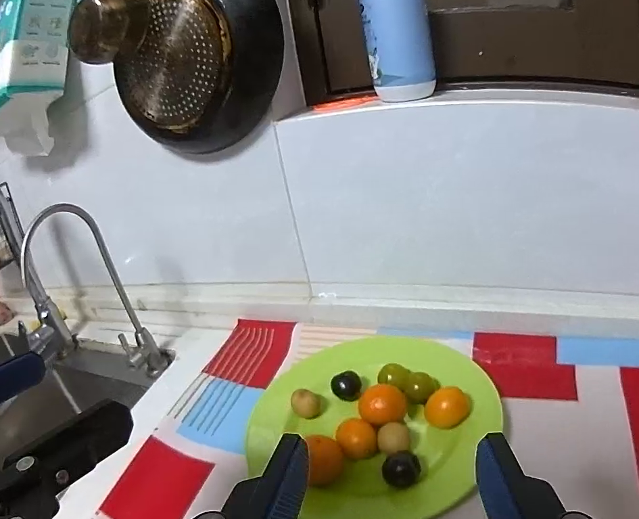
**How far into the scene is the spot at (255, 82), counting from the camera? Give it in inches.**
14.5 inches

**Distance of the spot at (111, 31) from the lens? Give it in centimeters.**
34.1 centimeters

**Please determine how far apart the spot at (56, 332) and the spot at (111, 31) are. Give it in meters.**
0.513 meters

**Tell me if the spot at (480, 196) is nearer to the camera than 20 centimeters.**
No

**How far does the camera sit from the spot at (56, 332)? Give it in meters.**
0.627 meters

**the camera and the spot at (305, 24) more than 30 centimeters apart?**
Yes

